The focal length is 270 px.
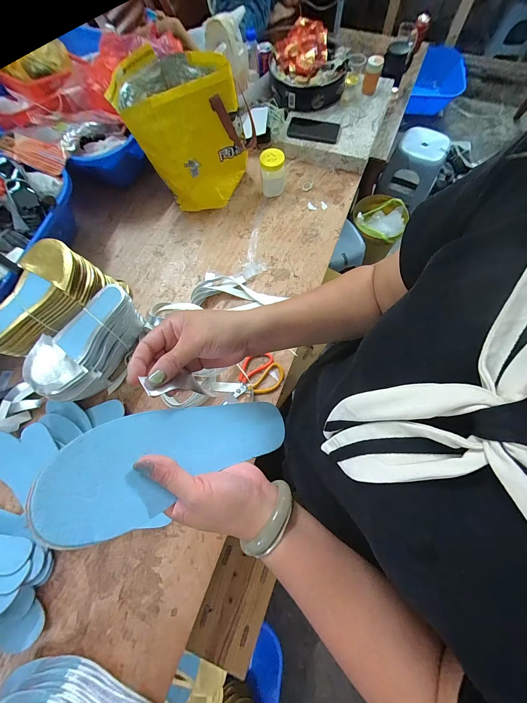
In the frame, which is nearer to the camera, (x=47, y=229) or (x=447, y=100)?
(x=47, y=229)

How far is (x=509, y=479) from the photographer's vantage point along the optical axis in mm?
126

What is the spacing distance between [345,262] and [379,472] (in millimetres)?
1266

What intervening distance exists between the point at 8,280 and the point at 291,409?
717 mm

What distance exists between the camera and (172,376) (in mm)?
271

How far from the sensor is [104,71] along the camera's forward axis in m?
0.82

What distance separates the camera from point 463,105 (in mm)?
1905

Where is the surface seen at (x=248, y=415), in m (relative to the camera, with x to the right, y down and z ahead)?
(-0.018, 0.075, 0.322)

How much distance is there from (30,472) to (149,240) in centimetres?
68.7

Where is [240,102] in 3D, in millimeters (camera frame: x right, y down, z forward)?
(-73, -803, 883)

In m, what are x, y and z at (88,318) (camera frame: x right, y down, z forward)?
(-0.379, -0.070, 0.592)

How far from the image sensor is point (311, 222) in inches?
33.27

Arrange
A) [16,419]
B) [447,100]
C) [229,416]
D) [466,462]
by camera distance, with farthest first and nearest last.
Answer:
[447,100] > [16,419] > [229,416] > [466,462]

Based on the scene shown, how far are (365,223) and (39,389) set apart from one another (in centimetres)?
146.3

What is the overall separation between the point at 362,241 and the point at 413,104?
4.073 ft

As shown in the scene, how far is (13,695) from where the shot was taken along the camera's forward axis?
1.485 feet

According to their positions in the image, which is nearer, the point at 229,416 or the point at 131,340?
the point at 229,416

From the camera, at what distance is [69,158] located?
721 millimetres

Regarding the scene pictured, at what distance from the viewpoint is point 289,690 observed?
3.679 feet

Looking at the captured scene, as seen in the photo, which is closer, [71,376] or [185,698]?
[71,376]

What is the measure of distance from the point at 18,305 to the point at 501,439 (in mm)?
817

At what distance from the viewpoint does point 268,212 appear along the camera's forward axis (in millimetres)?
863

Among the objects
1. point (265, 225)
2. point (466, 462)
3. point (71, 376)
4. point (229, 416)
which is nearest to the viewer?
point (466, 462)
